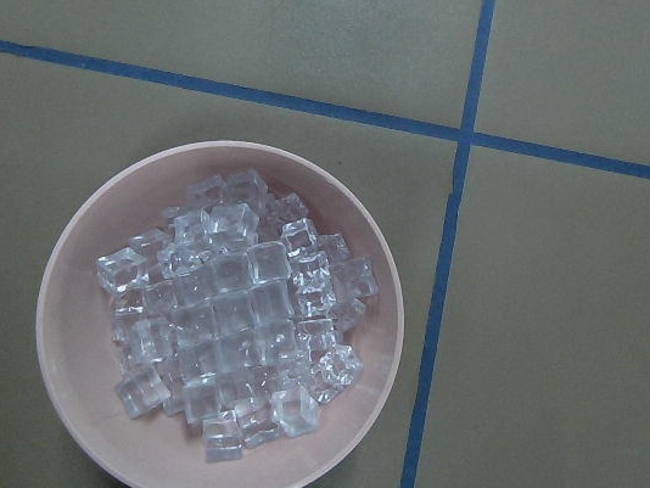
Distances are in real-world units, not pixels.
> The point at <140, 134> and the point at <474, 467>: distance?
Estimated: 34.4 cm.
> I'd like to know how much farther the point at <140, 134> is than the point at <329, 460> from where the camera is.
10.0 cm, approximately.
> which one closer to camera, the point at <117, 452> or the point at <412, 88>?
The point at <117, 452> is closest.
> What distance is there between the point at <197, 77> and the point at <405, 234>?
19.4 cm
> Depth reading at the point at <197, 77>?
Somewhere near 41.8 cm.
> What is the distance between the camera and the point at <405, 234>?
41.8 cm or so.
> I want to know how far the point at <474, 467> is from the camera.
It's about 40.9 cm away.
